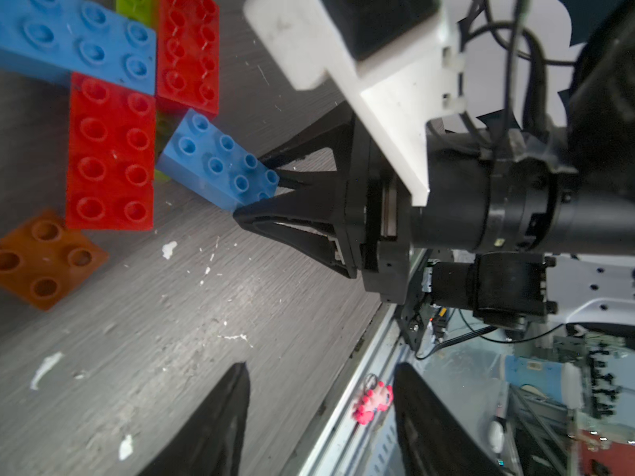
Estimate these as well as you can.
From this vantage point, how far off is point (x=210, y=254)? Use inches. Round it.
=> 7 inches
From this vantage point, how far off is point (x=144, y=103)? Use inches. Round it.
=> 5 inches
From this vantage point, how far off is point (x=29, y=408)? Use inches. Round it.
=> 5 inches
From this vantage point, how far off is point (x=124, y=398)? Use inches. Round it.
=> 6 inches
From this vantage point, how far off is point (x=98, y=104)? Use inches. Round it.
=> 4 inches
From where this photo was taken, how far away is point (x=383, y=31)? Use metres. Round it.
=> 0.06 metres
